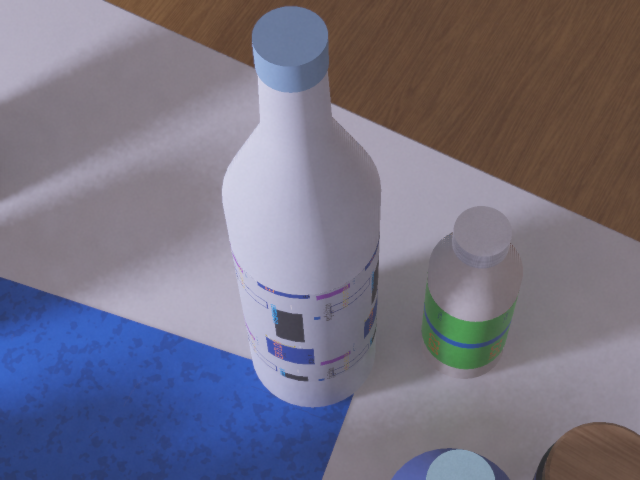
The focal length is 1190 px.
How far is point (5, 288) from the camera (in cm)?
75.6
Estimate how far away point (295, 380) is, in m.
0.678
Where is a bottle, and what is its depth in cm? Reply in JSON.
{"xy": [304, 223], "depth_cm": 53.6}
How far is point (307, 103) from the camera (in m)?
0.484
